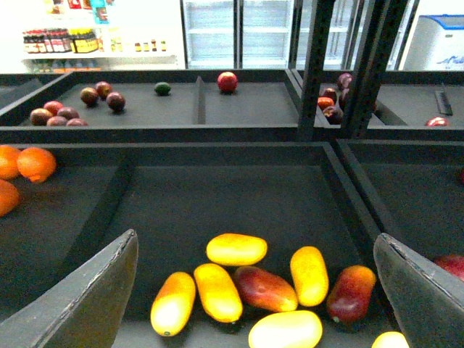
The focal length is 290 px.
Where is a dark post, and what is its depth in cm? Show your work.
Location: (319, 65)
Endpoints: (304, 68), (322, 71)
Span in the image = sqrt((322 - 304)**2 + (71 - 68)**2) = 18 px
Physical span ~ 5.1 cm
Distance = focal length * physical span / span in the image = 290 * 5.1 / 18 = 82.2 cm
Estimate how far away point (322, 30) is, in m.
0.732
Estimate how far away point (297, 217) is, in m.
0.720
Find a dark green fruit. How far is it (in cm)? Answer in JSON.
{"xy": [163, 88], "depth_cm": 146.9}
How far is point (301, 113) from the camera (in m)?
0.867
